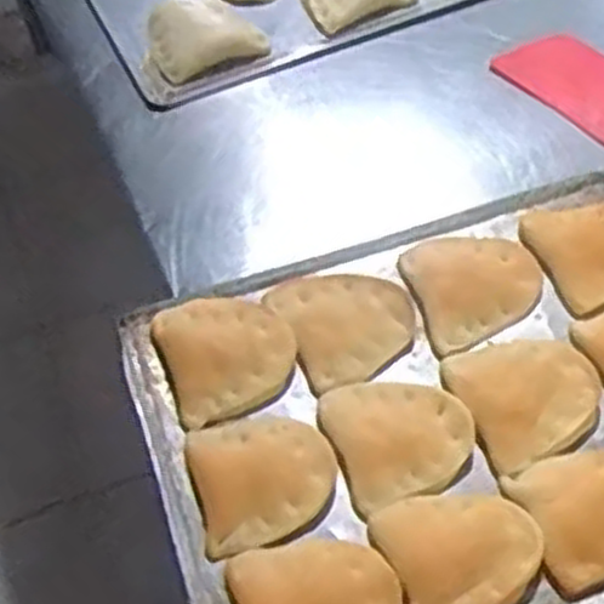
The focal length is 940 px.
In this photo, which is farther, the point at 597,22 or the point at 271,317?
the point at 597,22

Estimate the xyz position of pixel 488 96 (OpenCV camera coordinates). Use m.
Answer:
(0.175, -0.193, 0.874)

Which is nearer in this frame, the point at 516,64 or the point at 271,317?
the point at 271,317

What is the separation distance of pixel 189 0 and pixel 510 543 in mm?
587

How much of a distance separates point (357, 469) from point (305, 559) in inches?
3.01

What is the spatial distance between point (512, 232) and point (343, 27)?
28.2 cm

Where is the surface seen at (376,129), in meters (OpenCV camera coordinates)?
(0.068, -0.157, 0.848)

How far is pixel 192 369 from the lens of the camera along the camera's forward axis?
2.312 feet

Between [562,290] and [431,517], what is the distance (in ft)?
0.72

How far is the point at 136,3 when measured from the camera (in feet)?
3.01

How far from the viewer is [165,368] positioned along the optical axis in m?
0.72

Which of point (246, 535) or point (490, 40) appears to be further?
point (490, 40)

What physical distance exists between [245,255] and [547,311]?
24.9cm

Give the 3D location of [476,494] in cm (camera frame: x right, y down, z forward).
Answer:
(12.3, 13.5, 66.7)

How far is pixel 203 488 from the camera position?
67.2 cm

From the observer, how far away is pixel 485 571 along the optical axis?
2.049ft

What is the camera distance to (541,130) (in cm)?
85.2

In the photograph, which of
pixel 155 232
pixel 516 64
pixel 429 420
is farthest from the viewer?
pixel 516 64

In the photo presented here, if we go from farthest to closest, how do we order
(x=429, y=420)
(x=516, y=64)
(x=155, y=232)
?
(x=516, y=64) > (x=155, y=232) > (x=429, y=420)

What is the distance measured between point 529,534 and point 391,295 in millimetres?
207

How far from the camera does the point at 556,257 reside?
761mm

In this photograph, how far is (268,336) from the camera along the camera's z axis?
708mm

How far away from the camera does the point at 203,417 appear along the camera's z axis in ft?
2.31
